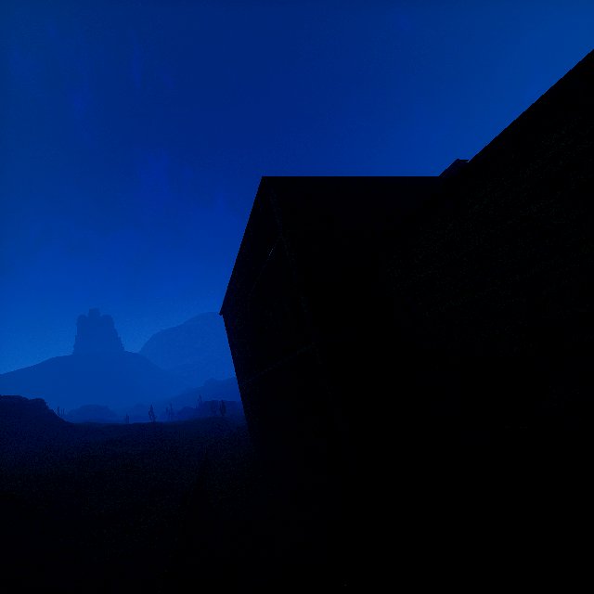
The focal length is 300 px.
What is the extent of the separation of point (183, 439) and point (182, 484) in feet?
52.5

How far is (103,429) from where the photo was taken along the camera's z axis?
142 feet

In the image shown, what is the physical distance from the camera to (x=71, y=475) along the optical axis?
17484mm

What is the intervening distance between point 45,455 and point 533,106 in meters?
39.8

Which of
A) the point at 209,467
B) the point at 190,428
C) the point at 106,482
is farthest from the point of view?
the point at 190,428

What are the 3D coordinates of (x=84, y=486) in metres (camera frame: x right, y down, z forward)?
(-11.85, 10.60, 16.59)

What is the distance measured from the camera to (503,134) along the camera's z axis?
5270 mm

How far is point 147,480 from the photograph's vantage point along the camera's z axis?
19266mm

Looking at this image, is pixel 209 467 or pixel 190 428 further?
pixel 190 428

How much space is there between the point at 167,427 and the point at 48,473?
28.4 metres

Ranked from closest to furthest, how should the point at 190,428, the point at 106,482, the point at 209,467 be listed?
the point at 106,482
the point at 209,467
the point at 190,428

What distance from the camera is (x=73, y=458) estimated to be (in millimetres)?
24031

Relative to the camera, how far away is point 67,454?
1134 inches

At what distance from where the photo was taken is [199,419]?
54062mm

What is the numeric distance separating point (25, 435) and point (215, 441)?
23389 millimetres

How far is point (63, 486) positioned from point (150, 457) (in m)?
9.85

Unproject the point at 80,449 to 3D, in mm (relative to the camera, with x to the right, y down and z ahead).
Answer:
(-21811, 15366, 29891)

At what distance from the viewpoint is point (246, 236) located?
14000 millimetres

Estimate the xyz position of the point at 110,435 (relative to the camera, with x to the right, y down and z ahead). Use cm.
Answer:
(-2469, 1841, 3941)

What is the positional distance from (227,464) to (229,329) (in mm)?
9617

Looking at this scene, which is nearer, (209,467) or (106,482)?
(106,482)

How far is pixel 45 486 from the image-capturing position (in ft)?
49.4
